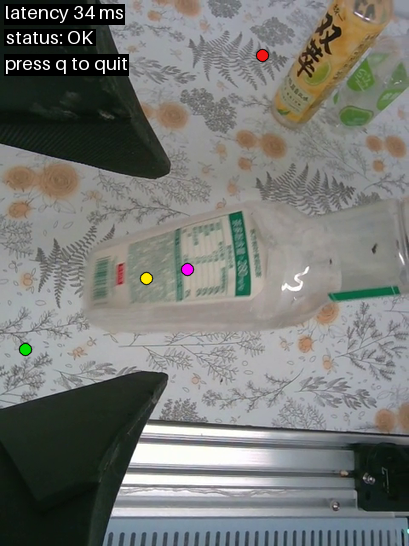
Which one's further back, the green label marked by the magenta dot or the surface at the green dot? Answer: surface at the green dot
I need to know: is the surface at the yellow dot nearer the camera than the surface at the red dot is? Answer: yes
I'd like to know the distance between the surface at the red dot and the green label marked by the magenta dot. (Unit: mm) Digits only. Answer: 484
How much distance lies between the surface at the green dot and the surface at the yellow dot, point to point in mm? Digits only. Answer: 240
